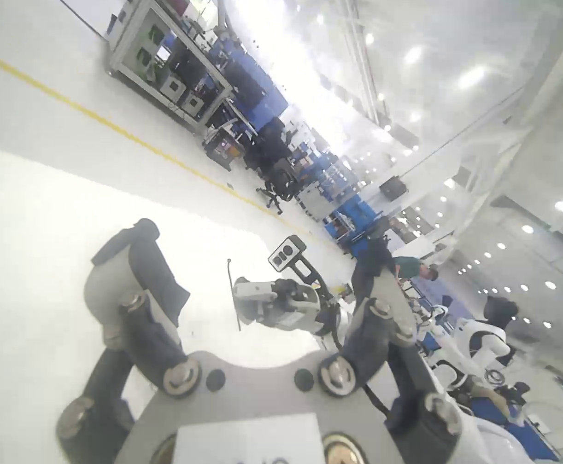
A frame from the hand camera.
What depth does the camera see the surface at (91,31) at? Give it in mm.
2585 mm or so.

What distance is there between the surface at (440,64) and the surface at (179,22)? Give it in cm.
Straight line: 505.9 cm.

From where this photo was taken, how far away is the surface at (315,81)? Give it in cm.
That's 583.3 cm.

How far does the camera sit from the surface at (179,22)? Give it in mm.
Estimated at 2394 mm.

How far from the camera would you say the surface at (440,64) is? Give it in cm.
Maybe 456.7 cm.

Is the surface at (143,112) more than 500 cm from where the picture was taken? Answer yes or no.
No.

